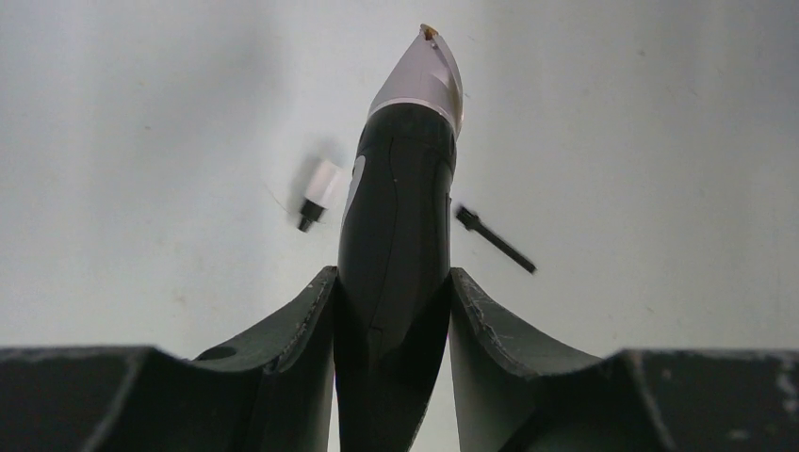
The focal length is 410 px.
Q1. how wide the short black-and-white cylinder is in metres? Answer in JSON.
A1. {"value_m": 0.022}

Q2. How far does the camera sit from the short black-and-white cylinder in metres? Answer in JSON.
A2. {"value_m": 0.296}

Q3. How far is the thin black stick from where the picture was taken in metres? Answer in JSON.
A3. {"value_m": 0.324}

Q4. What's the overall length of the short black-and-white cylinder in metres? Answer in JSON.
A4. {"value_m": 0.054}

